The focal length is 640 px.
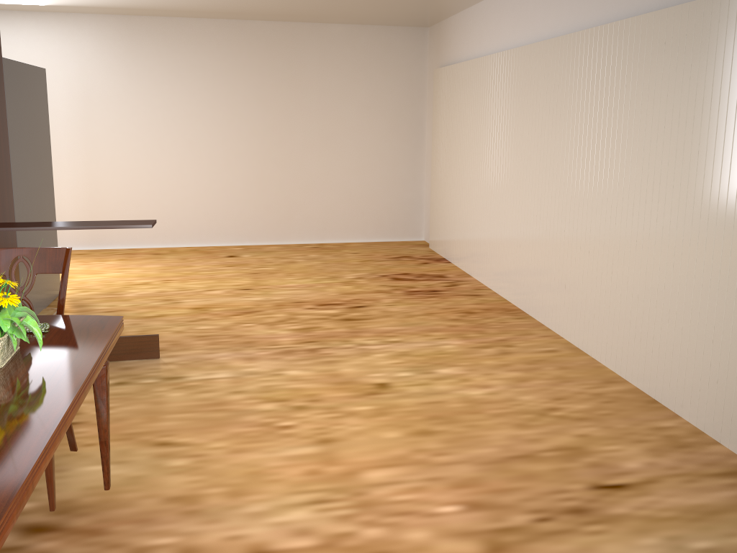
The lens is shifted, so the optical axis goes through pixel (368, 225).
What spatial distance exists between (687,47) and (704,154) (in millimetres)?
516

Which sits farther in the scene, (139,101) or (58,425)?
(139,101)

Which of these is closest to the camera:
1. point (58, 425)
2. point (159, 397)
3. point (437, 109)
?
point (58, 425)

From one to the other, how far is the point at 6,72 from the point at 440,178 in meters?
4.07

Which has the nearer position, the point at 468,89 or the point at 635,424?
the point at 635,424

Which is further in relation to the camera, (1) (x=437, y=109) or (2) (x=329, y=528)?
(1) (x=437, y=109)

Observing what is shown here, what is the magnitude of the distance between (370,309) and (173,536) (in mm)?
2727

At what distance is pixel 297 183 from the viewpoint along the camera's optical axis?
23.7ft

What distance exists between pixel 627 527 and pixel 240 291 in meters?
3.61

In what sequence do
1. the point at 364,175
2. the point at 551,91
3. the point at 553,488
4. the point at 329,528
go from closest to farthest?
the point at 329,528 < the point at 553,488 < the point at 551,91 < the point at 364,175

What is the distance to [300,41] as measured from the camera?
6973mm

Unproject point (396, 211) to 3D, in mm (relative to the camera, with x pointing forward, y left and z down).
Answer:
(7491, -326, -168)

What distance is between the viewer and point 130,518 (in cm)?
224

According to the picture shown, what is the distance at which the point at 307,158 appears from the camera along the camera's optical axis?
7.19 meters

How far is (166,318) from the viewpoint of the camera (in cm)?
450

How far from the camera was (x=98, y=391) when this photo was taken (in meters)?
1.98

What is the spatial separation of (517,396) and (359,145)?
14.7 feet

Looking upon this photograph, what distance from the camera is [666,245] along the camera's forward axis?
314cm

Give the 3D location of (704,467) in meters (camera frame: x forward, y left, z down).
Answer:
(2.61, -1.38, 0.99)

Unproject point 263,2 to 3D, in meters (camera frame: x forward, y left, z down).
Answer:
(5.81, 0.96, -2.04)

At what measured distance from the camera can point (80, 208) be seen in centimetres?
680

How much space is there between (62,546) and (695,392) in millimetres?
2687

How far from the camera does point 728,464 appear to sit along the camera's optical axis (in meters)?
2.64
